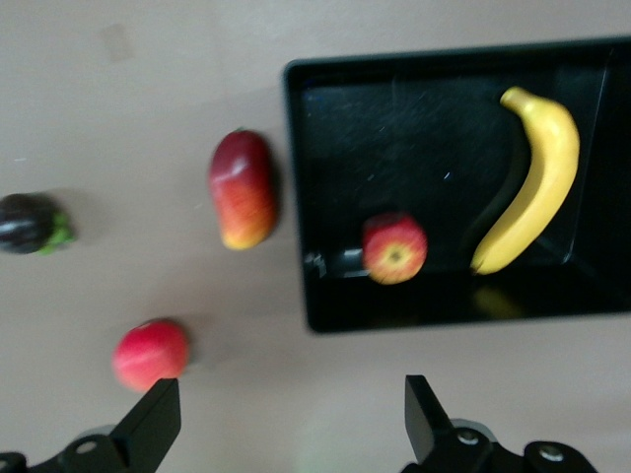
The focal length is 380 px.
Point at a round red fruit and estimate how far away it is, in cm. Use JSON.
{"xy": [151, 355], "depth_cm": 42.4}
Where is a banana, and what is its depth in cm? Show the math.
Location: (537, 192)
Edges: (517, 256), (545, 99)
Size in the image = sqrt((545 - 517)**2 + (256 - 99)**2) = 159 px
Physical size ~ 15.6 cm
Distance from the camera = focal length * physical size / size in the image = 380 * 15.6 / 159 = 37.3 cm
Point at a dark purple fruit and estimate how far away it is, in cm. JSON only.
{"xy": [31, 224], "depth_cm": 38.0}
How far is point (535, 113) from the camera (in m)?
0.359
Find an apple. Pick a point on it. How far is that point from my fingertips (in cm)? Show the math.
Where the fingertips would meet: at (294, 385), depth ~ 16.4 cm
Apple: at (394, 248), depth ~ 37.0 cm
Forward = object depth - fingertip depth = 37.0 - 16.4 = 20.6 cm
Right of the fingertips ~ 8.4 cm
Down from the fingertips ~ -5.4 cm
Straight-line distance = sqrt(forward**2 + right**2 + down**2) = sqrt(20.6**2 + 8.4**2 + (-5.4)**2) = 22.9 cm
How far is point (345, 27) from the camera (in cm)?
35.6
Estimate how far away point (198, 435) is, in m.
0.547
